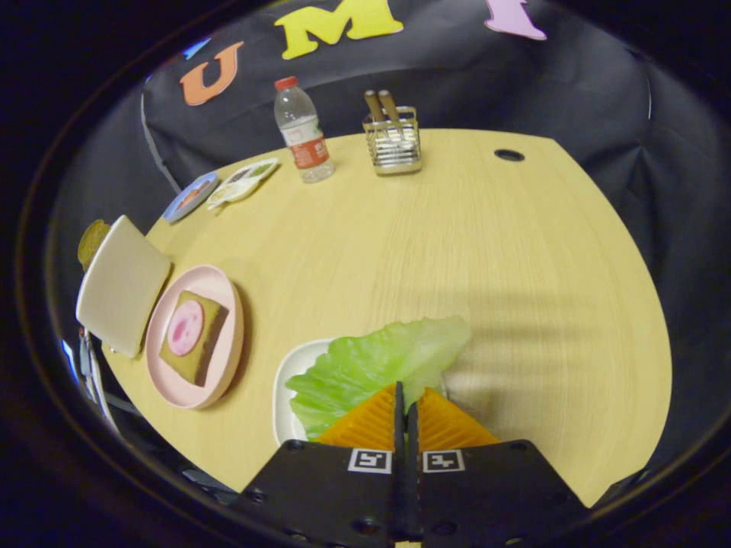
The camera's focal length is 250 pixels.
The vector from the lettuce leaf at <378, 365> to the pink plate at <226, 358> has a length of 159 millimetres.
Seen from the camera, the wooden table at <454, 252> lies at a depth of 243 millimetres.
The camera's distance to point <458, 151> is greater than its distance to the pink plate at <226, 358> by 162 millimetres.
